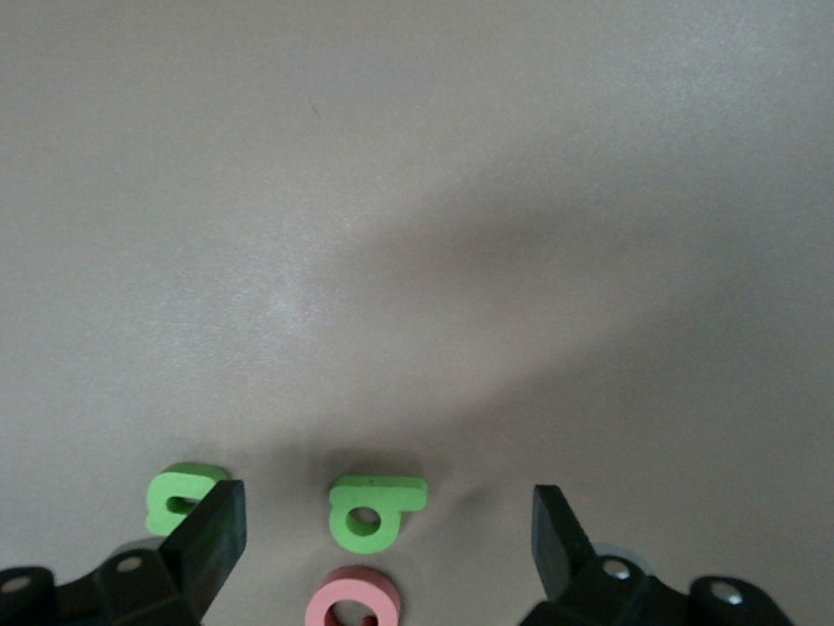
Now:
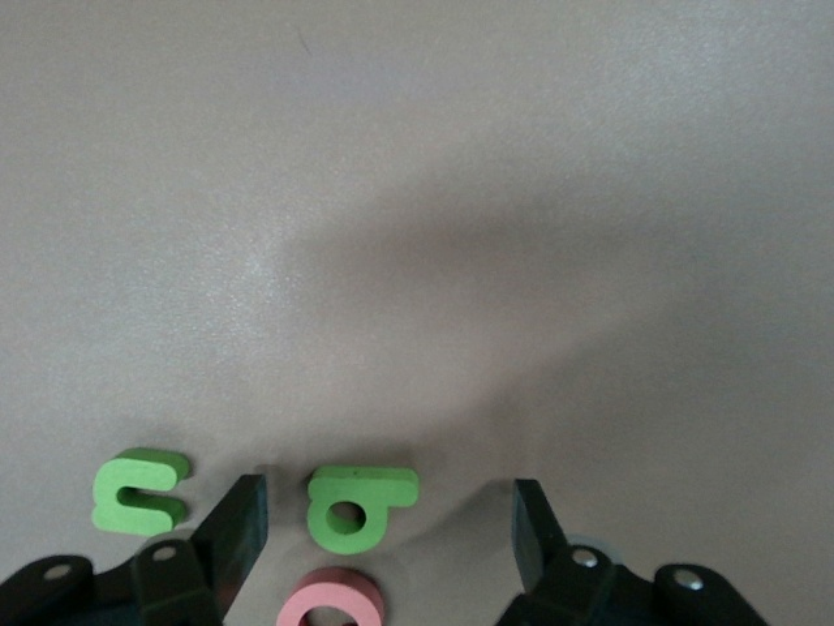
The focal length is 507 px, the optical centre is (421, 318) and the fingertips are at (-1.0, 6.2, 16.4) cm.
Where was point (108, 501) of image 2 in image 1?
[159, 509]
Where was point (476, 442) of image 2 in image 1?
[490, 447]
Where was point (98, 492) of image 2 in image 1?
[150, 501]
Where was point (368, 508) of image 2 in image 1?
[382, 513]
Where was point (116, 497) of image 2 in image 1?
[166, 505]
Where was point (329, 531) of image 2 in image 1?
[348, 533]
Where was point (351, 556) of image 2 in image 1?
[369, 555]
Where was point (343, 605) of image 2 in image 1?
[363, 600]
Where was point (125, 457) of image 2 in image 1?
[173, 471]
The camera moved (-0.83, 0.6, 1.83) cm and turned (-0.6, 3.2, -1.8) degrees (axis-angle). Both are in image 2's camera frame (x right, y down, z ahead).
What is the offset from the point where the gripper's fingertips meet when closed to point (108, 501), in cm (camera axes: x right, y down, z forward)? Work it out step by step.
Same point in image 1: (159, 509)
Lens distortion: small
Without the rotation = (159, 509) rotated by (0.6, -3.2, 1.8) degrees = (117, 500)
Parallax in x = 117 - 108 = 9 px, too small to triangulate
Depth by eye ≈ 14.7 cm
Right of the camera ≈ -9.2 cm
Down from the camera ≈ 5.4 cm
From the fingertips = (right, down, depth) - fingertips = (-9.2, 5.4, 14.7) - (-1.0, 6.2, 16.4) = (-8.2, -0.8, -1.7) cm
Between the fingers? no
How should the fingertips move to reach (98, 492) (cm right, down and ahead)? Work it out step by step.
Same point in image 1: (150, 501)
Lens distortion: small
Without the rotation = (150, 501) rotated by (0.6, -3.2, 1.8) degrees = (108, 492)
Parallax in x = 108 - 98 = 10 px
Pixels from centre = 108 - 421 = -313 px
Depth = (focal length * move right - pixels from centre * move ahead) / parallax = (507 * (-0.83) - (-313) * 1.83) / 10 = (-420.81 - (-572.79)) / 10 = 151.98 / 10 = 15.2 cm
Right of the camera = (x - centre x) * depth / focal length = (98 - 421) * 15.2 / 507 = -9.7 cm
Down from the camera = (y - centre y) * depth / focal length = (492 - 318) * 15.2 / 507 = 5.2 cm
From the fingertips = (right, down, depth) - fingertips = (-9.7, 5.2, 15.2) - (-1.0, 6.2, 16.4) = (-8.7, -1.0, -1.2) cm
Between the fingers? no
